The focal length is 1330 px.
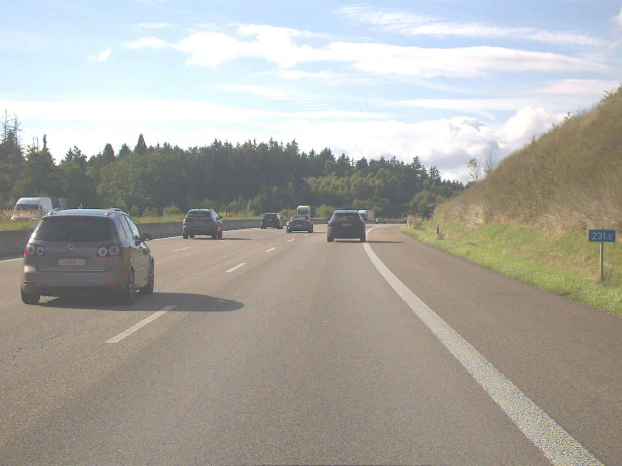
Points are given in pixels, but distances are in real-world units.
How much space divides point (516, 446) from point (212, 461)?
206cm

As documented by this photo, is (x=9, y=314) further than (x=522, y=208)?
No

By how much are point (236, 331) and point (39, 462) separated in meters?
8.83

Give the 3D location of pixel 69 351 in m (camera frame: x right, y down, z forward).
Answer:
(-2.63, 1.28, 14.54)

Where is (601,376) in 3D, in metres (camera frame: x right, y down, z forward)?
(2.71, 1.33, 12.41)

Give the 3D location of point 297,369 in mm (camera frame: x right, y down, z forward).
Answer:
(-127, 1303, 12750)

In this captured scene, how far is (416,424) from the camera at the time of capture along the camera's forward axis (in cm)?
960

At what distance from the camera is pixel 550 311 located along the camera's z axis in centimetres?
2016

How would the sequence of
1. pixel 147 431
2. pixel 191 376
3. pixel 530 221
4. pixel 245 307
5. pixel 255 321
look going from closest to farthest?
pixel 147 431 → pixel 191 376 → pixel 255 321 → pixel 245 307 → pixel 530 221

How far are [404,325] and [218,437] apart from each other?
895 centimetres

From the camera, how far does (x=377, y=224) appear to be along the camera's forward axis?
65.5 meters

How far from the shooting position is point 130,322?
714 inches

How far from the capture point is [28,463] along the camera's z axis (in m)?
8.15

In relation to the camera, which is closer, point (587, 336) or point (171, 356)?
point (171, 356)

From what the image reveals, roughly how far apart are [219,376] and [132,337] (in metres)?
4.01

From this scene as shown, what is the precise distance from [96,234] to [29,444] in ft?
36.5

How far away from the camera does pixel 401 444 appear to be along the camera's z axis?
8.80 metres

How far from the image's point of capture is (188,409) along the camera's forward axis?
10.3 m

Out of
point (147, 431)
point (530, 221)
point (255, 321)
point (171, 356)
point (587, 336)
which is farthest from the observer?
point (530, 221)

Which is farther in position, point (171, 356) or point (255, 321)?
point (255, 321)

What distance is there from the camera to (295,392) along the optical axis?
11.2 metres

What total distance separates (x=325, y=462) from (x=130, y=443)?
4.64ft

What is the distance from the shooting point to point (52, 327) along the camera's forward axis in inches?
683
